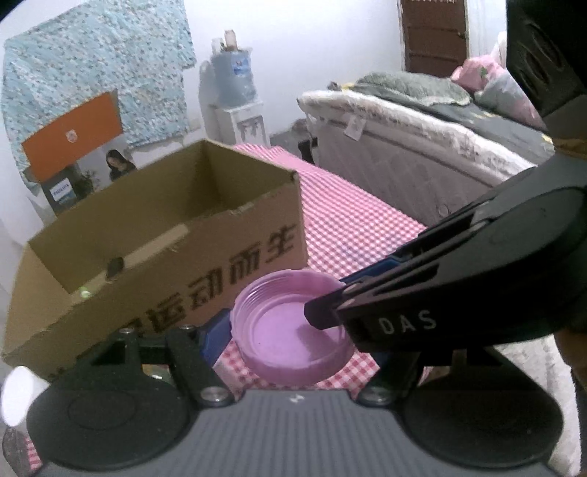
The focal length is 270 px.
How far does the camera sit from the point at (396, 31), in m?
Answer:
2.147 m
How far does the camera sit from the point at (157, 348), in m?
Answer:
0.090 m
How far does the camera sit from the point at (196, 309), in m?
Answer:
0.229 m
How far does the camera sit from the point at (324, 30), in m?
Answer:
1.787 m
How far does the camera sit from the point at (412, 407), in m?
Answer:
0.053 m
How far does the camera sit from the point at (358, 49), in m?
Answer:
2.057 m
Find the distance between the point at (373, 152) and the camera. In m, please.
Answer:
0.679 m
